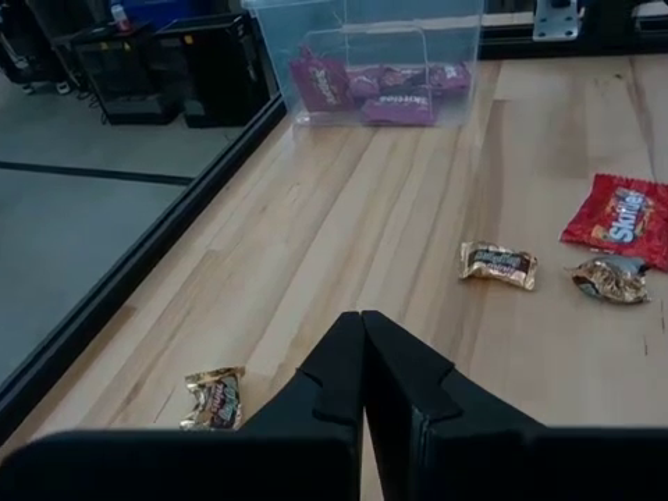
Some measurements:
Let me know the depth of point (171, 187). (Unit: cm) ~217.5 cm
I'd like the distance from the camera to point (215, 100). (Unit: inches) ~99.1 in
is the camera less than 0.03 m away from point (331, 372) No
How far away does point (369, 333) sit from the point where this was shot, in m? ~0.092 m
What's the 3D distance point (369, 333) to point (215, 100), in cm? ~266.3 cm
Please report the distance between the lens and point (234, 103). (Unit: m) ~2.497 m
